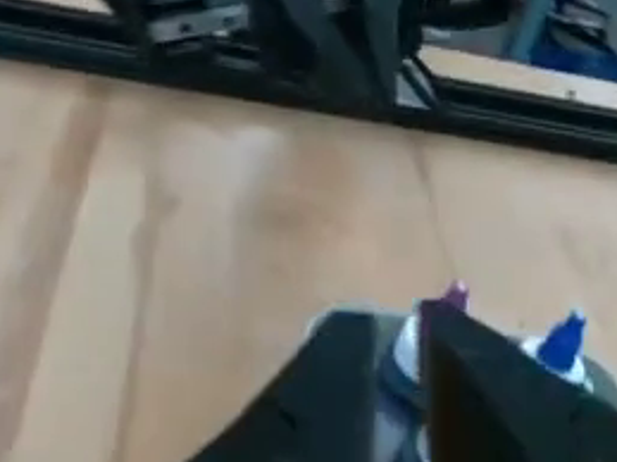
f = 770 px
* **measured depth of point x=291, y=8:** 32 cm
* **viewer distance to point x=572, y=122:** 70 cm
* **point x=201, y=75 vs point x=260, y=460 farther:** Point x=201, y=75
* **est. distance point x=220, y=189 to point x=260, y=460:** 46 cm
* **distance camera to point x=220, y=189:** 51 cm
